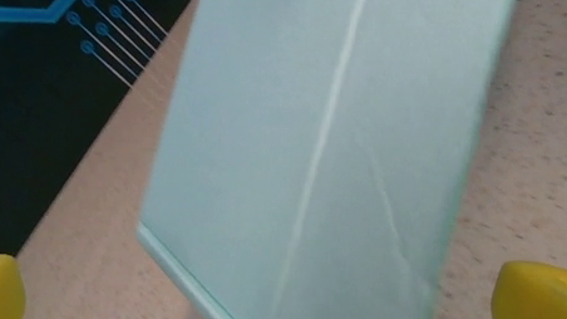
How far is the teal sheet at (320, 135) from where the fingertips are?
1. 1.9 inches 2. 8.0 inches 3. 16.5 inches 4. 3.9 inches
1. 1.9 inches
